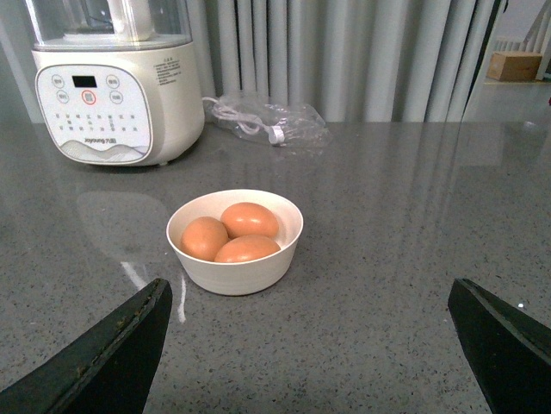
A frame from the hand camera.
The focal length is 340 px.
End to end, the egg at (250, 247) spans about 49 mm.
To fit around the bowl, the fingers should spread 105 mm.
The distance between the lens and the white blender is 429 mm.
